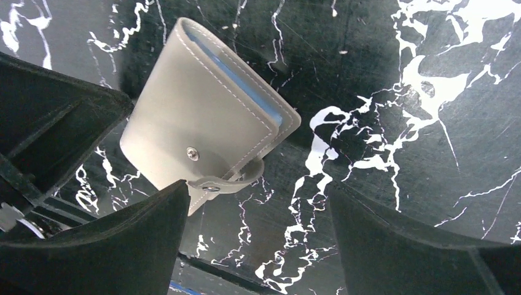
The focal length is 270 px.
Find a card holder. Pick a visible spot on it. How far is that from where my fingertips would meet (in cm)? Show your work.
Where the fingertips would meet: pixel (257, 184), depth ≈ 14.9 cm
Card holder: pixel (212, 118), depth ≈ 13.5 cm
Ahead = object depth − fingertip depth = 13.5 − 14.9 = -1.4 cm
Right of the fingertips ≈ -2.3 cm
Down from the fingertips ≈ -3.5 cm
Straight-line distance = √(ahead² + right² + down²) = √((-1.4)² + (-2.3)² + (-3.5)²) = 4.4 cm
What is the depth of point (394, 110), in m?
0.134
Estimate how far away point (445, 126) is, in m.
0.131
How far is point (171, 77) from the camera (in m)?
0.134
